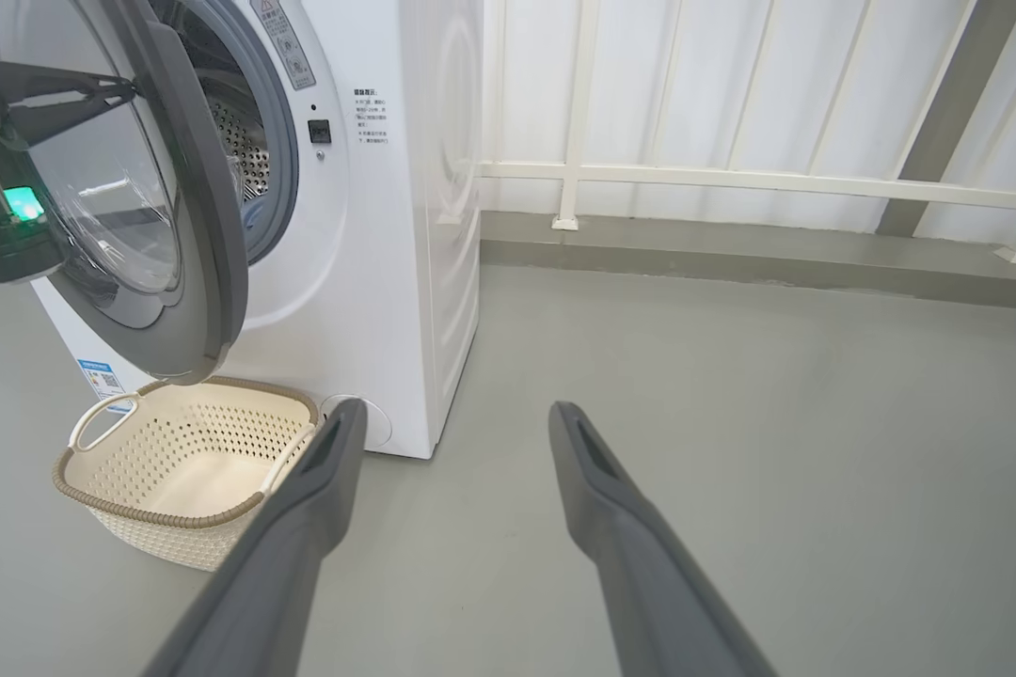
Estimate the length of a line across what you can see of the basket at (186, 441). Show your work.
True size ≈ 22.1 cm
Endpoints: (116, 535), (234, 379)
Size in the image = √((234 - 116)² + (535 - 379)²) = 196 px
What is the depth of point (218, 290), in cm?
35.0
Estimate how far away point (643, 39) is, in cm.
99.5
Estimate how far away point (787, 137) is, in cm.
103.1
